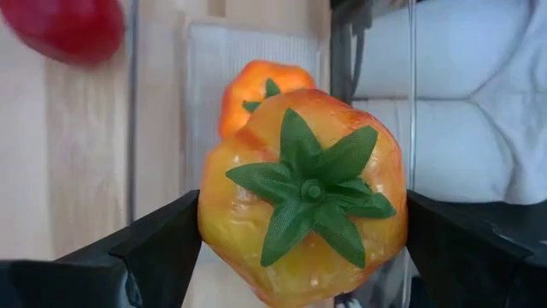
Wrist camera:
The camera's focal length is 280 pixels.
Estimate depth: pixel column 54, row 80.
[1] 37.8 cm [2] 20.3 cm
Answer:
2
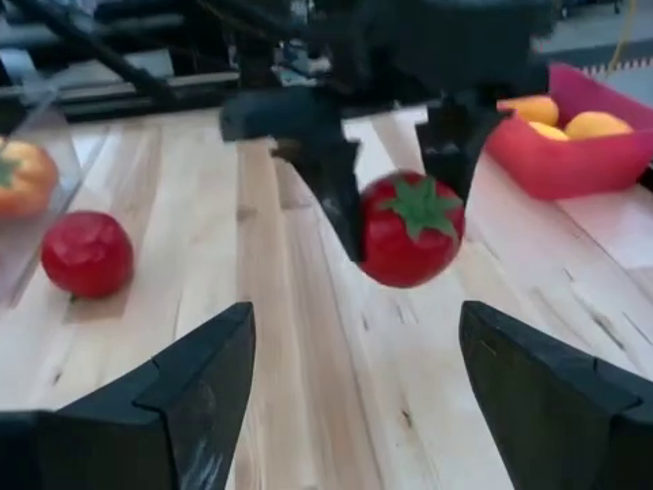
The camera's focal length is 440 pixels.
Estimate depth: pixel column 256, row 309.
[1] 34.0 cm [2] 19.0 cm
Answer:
1
